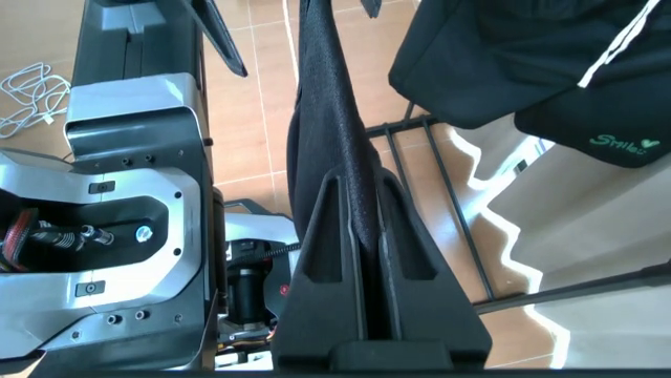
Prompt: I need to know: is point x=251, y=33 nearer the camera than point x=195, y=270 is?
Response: no

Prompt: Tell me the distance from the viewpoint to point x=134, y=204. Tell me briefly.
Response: From the viewpoint of this photo, point x=134, y=204 is 36 cm away.

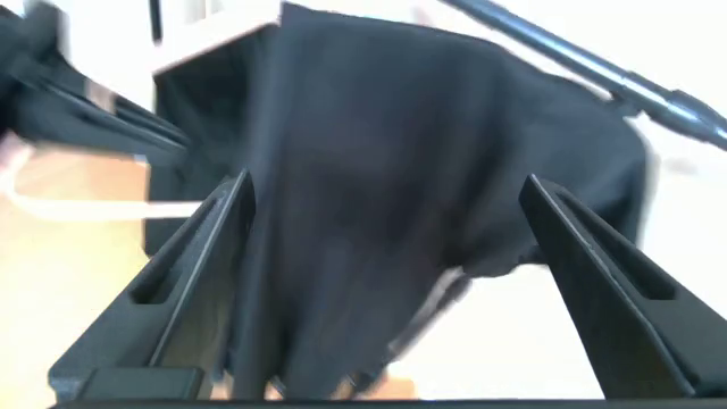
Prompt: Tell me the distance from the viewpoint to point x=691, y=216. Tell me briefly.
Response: From the viewpoint of this photo, point x=691, y=216 is 53 cm away.

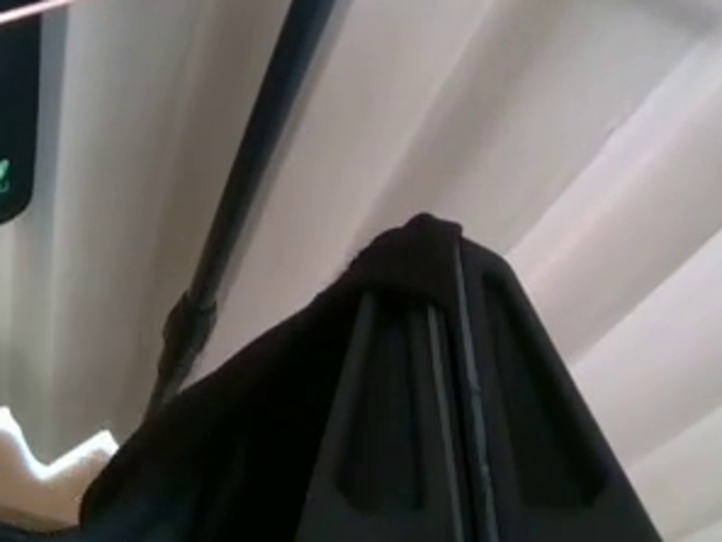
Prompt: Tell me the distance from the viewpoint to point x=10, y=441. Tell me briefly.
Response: From the viewpoint of this photo, point x=10, y=441 is 121 cm away.

